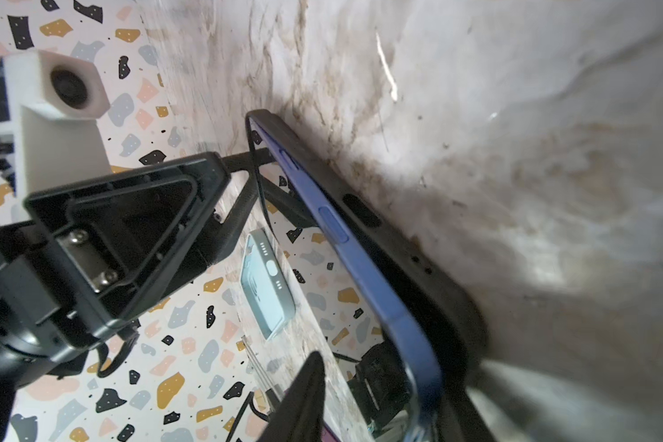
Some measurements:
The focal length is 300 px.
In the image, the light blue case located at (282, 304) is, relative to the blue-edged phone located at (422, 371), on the left.
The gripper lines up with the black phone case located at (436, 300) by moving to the right.
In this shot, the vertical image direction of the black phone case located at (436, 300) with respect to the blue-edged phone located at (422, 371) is up.
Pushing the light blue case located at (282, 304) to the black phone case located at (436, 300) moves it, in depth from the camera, closer
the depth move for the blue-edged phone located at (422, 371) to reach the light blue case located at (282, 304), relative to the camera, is farther
